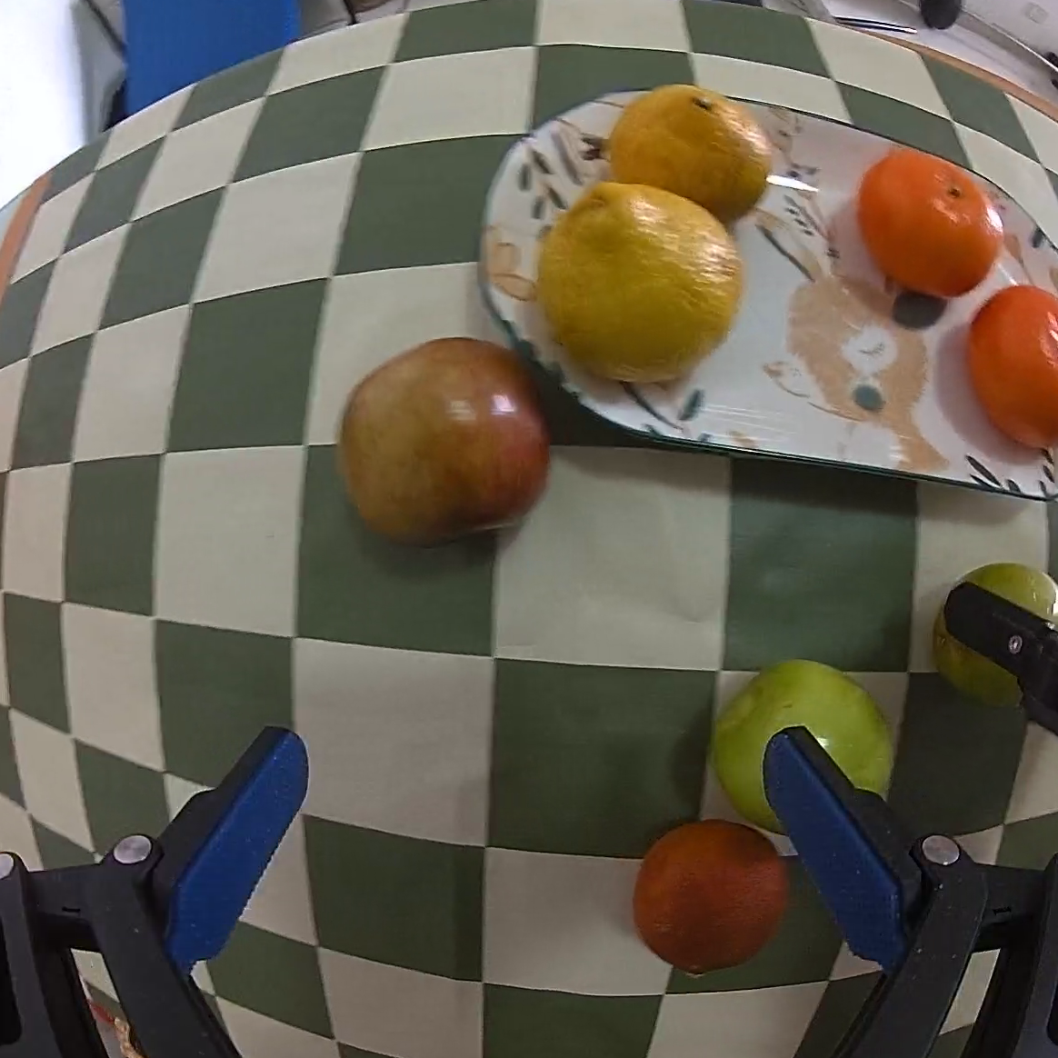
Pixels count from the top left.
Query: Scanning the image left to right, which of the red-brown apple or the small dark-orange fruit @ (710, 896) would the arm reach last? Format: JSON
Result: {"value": "the small dark-orange fruit"}
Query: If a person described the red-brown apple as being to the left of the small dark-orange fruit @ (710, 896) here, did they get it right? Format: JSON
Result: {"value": "yes"}
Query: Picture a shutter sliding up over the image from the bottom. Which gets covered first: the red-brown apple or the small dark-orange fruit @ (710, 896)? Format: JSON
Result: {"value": "the small dark-orange fruit"}
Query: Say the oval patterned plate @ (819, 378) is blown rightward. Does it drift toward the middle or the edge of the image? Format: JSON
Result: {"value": "the edge"}
